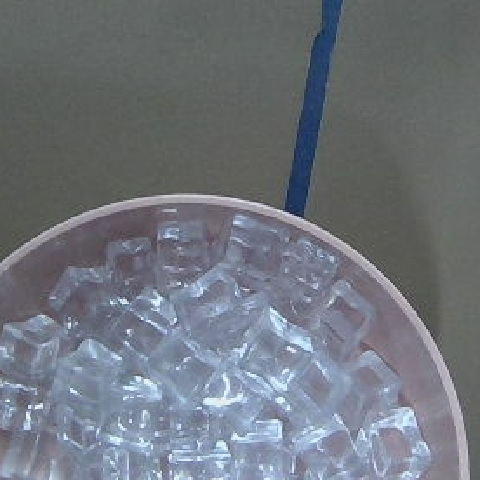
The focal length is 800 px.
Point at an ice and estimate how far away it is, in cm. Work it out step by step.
Pixel: (28, 346)
Opposite edges: (18, 380), (38, 315)
Span in pixels = sqrt((38 - 18)^2 + (380 - 315)^2) = 68 px
Real span ≈ 2.7 cm
Depth = focal length * real span / span in pixels = 800 * 2.7 / 68 = 31.8 cm
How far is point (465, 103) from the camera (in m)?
0.381
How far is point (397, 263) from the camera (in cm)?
38.2
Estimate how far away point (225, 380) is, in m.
0.323
